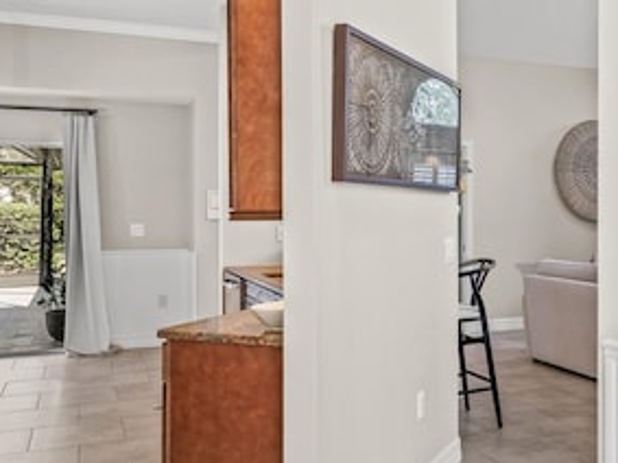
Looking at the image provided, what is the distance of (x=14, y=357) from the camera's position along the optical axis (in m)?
7.09

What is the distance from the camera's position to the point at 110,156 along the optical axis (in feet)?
24.3

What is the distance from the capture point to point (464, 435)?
13.8 feet

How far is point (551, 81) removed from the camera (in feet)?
26.1

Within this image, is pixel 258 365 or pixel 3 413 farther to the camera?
pixel 3 413

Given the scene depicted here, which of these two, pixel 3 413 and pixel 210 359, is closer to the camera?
pixel 210 359

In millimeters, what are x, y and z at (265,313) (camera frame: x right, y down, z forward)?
(-159, 320, 3162)

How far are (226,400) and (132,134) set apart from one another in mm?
5030

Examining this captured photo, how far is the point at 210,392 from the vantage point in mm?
2846

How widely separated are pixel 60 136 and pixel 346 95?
5303mm

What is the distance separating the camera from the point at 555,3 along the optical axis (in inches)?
235

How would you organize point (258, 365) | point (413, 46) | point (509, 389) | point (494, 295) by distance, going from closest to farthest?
point (258, 365) < point (413, 46) < point (509, 389) < point (494, 295)

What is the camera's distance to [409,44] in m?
3.28

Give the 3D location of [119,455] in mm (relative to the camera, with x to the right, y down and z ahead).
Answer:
(-929, 1125, 4226)

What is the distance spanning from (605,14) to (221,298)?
4.48m

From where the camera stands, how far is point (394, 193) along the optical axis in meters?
3.13

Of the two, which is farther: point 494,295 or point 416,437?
point 494,295

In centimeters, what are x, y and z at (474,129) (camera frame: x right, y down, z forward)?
(169, -103, 774)

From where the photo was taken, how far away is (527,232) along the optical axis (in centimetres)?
787

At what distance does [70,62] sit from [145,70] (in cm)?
57

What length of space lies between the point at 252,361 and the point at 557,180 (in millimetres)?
5974

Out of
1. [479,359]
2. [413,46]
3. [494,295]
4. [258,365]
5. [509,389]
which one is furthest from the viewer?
[494,295]

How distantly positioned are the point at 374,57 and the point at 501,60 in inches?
210
